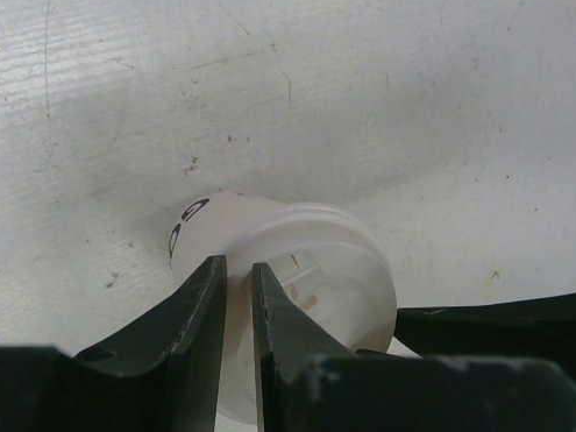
which farther the surface at (361, 264) vs the surface at (439, 13):
the surface at (439, 13)
the surface at (269, 117) rearward offset from the surface at (206, 387):
16.2 centimeters
the surface at (484, 165) distance from viewpoint:
34.4 centimeters
the surface at (454, 52) distance from viewpoint:
31.0 centimeters
straight-line distance the surface at (454, 52) to the surface at (361, 264):
20.5 centimeters
the surface at (193, 142) depth (from camera):
25.2 centimeters
